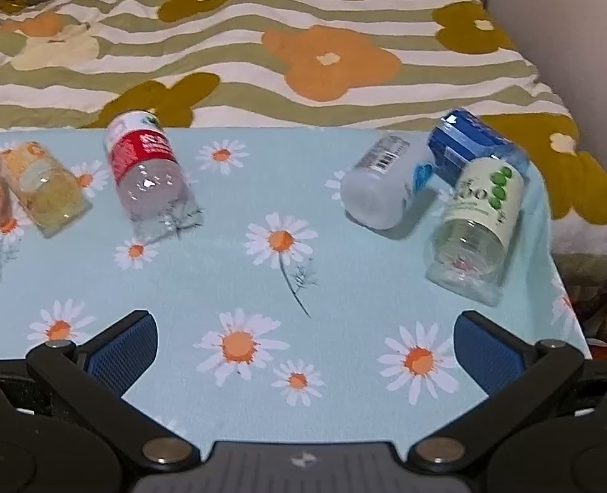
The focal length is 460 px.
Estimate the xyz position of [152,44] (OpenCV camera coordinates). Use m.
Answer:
(-0.358, -0.470, 0.979)

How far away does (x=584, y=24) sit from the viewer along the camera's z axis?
2.662 feet

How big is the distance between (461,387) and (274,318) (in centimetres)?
14.8

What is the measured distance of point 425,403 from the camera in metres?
0.305

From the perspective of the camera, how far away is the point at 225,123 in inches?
28.50

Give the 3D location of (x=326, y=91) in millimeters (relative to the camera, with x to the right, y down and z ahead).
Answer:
(43, -290, 836)

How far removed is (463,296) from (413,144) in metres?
0.135

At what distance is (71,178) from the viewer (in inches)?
15.48

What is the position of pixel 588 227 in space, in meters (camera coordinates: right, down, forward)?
(0.372, -0.018, 0.525)

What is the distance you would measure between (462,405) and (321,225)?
0.192 meters

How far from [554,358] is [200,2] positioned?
1.249 meters

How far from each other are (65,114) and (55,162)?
1.782ft

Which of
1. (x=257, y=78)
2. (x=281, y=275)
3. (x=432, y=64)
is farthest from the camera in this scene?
(x=432, y=64)

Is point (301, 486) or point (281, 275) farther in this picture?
point (281, 275)

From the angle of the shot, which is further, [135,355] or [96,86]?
[96,86]

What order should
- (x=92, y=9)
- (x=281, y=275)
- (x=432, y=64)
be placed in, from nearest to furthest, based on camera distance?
1. (x=281, y=275)
2. (x=432, y=64)
3. (x=92, y=9)

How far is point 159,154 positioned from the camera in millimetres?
381

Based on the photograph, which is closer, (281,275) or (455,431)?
(455,431)

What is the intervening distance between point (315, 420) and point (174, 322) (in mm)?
131

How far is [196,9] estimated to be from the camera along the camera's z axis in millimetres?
1063

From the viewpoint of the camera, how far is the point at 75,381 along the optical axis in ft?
0.243

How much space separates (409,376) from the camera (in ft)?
1.046

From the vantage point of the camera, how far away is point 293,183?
17.18 inches
